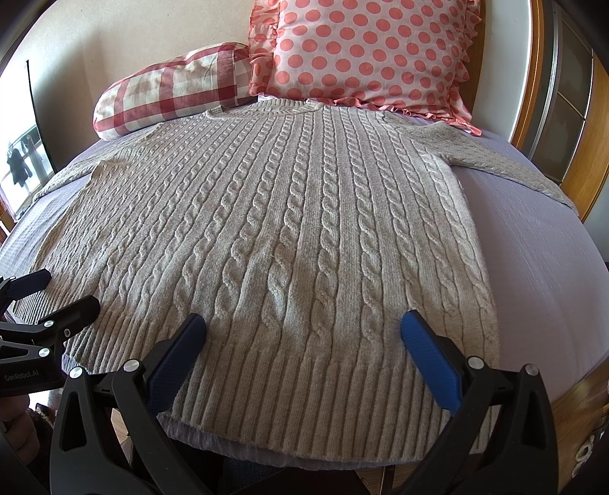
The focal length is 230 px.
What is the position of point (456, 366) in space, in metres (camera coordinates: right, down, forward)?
(0.052, 0.041, 0.061)

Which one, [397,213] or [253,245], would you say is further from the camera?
[397,213]

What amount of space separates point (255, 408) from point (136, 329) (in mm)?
81

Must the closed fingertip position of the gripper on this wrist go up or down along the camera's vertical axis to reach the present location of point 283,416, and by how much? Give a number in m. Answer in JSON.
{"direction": "down", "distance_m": 0.036}

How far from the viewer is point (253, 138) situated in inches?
10.58

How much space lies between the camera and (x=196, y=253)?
14.3 centimetres

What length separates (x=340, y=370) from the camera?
0.097 meters

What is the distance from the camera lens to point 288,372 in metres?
0.096

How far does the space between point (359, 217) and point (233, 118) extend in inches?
12.09

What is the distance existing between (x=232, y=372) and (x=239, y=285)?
0.048 m

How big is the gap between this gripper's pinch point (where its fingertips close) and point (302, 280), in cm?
1.9

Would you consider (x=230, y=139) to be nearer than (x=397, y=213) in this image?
No

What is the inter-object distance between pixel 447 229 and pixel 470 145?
268 millimetres

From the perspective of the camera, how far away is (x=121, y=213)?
17.8 cm

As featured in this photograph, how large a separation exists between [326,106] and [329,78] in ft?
0.224

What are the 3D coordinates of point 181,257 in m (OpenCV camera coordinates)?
(-0.080, 0.006, 0.141)

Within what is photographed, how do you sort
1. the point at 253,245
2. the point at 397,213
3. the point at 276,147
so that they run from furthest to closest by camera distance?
the point at 276,147
the point at 397,213
the point at 253,245

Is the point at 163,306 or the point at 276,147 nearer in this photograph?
the point at 163,306

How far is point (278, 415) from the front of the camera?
0.272 ft

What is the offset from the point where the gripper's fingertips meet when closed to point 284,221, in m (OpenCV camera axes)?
(-0.014, -0.055, 0.034)

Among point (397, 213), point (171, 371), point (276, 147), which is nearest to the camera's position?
point (171, 371)

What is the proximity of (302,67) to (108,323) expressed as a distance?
0.466m

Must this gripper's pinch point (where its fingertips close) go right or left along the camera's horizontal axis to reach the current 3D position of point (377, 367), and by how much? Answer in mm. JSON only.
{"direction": "right", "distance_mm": 34}

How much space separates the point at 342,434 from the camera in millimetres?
77

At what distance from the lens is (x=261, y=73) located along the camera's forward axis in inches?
14.30

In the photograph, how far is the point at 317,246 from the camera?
0.147 m

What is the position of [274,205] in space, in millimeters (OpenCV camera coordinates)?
(-22, -32, 176)
